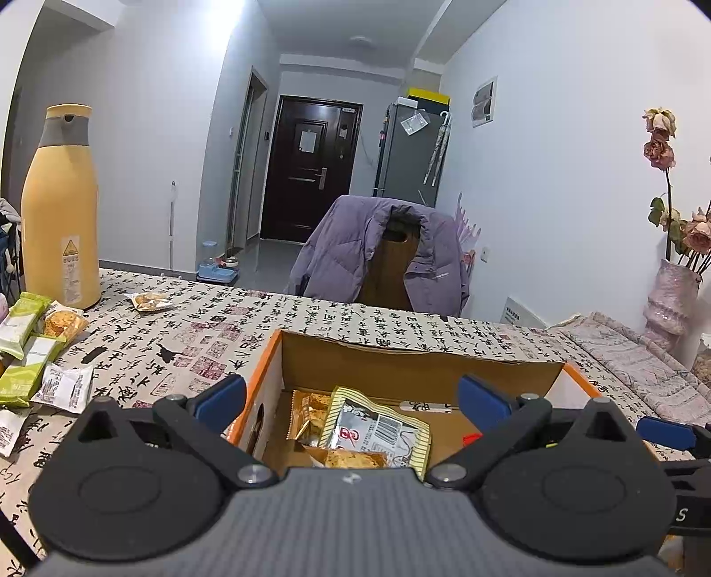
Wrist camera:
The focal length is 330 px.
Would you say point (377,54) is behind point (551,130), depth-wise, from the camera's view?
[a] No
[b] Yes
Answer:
b
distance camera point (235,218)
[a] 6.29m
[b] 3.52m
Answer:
b
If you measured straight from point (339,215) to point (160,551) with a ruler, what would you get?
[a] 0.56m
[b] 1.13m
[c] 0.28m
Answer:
b
